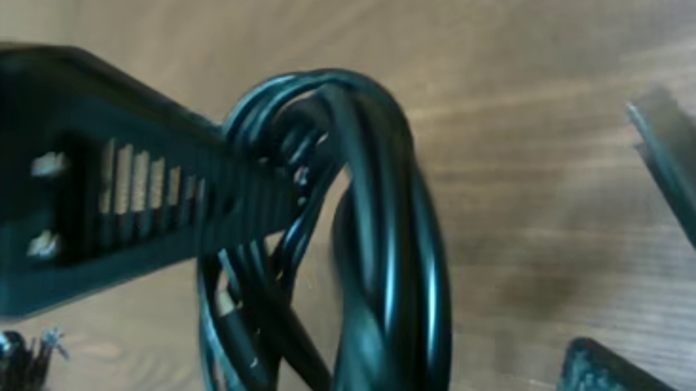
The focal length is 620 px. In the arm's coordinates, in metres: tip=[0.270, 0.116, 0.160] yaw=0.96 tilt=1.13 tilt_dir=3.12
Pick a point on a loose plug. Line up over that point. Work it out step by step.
Loose plug: pixel (683, 154)
Spot straight below the gripper: (332, 369)
Error right in the picture: about 0.009 m
Error up in the picture: about 0.082 m
Picture right, in the arm's axes = (cos(yaw), sin(yaw)) = (cos(0.96), sin(0.96)) = (0.574, 0.819)
Picture up, in the arm's axes = (-sin(yaw), cos(yaw)) = (-0.819, 0.574)
Move = error right * picture right + error up * picture up = 0.009 * (0.574, 0.819) + 0.082 * (-0.819, 0.574) = (-0.062, 0.054) m
New position = tip + move = (0.270, 0.116) + (-0.062, 0.054) = (0.208, 0.170) m
Length of the move = sqrt((-0.062)^2 + 0.054^2) = 0.082 m
Lined up before moving (within 0.02 m)? 0.082 >= 0.02, so no
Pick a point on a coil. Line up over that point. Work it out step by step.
Coil: pixel (374, 259)
Spot straight below the gripper: (332, 369)
Error right in the picture: about 0.007 m
Error up in the picture: about 0.017 m
Picture right, in the arm's axes = (cos(yaw), sin(yaw)) = (cos(0.96), sin(0.96)) = (0.574, 0.819)
Picture up, in the arm's axes = (-sin(yaw), cos(yaw)) = (-0.819, 0.574)
Move = error right * picture right + error up * picture up = 0.007 * (0.574, 0.819) + 0.017 * (-0.819, 0.574) = (-0.010, 0.015) m
New position = tip + move = (0.270, 0.116) + (-0.010, 0.015) = (0.260, 0.131) m
Length of the move = sqrt((-0.010)^2 + 0.015^2) = 0.018 m
Lined up before moving (within 0.02 m)? 0.018 < 0.02, so yes
